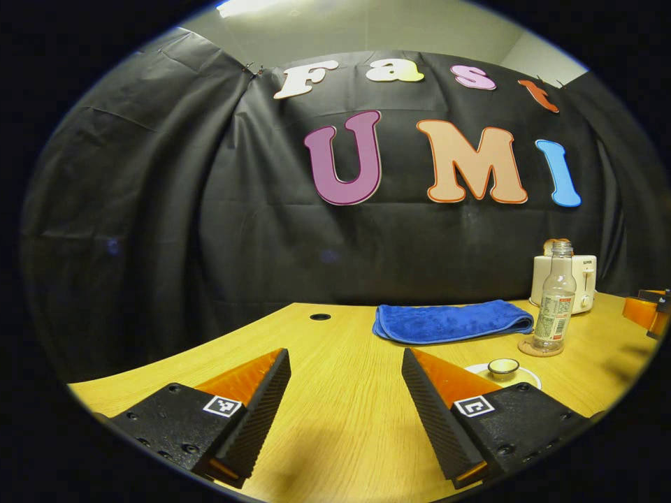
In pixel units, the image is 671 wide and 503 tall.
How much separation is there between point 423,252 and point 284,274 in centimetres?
44.6

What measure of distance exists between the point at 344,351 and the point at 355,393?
130 mm

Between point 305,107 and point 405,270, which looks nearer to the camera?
point 405,270

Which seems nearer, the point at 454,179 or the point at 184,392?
the point at 184,392

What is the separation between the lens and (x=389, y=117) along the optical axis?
60.8 centimetres

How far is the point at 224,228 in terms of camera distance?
0.600 metres

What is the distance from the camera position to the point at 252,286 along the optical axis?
66.2 centimetres

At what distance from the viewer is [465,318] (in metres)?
0.387

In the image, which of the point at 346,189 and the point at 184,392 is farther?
the point at 346,189

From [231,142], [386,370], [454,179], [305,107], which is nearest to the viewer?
[386,370]

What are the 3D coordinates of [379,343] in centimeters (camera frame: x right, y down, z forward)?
(8.0, 19.1, 37.2)

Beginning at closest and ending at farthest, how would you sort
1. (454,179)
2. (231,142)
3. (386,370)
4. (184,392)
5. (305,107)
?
(184,392)
(386,370)
(454,179)
(231,142)
(305,107)

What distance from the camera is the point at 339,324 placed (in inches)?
19.42

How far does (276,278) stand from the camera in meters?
0.712

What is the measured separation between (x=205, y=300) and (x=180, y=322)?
0.111 meters

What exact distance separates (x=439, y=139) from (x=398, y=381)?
0.706 metres

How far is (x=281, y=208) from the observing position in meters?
0.711

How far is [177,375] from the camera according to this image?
0.627ft

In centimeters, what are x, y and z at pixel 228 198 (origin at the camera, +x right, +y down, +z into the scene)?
(-32.8, -18.3, 61.1)

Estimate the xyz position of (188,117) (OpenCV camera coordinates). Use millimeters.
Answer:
(-490, -499, 484)

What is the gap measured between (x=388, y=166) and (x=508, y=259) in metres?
0.488

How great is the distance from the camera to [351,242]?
2.241 ft

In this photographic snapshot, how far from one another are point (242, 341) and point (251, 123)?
0.808 metres
